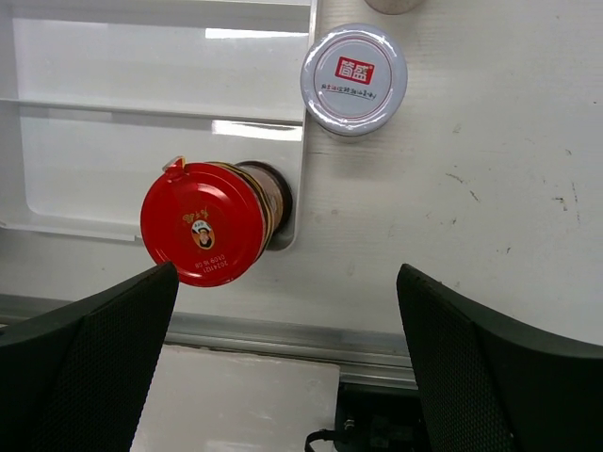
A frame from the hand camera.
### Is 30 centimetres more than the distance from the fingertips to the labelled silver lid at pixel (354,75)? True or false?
True.

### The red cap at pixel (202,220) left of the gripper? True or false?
True.

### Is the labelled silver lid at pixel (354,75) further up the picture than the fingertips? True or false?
True.

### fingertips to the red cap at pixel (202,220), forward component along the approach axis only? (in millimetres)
Around 38 millimetres.

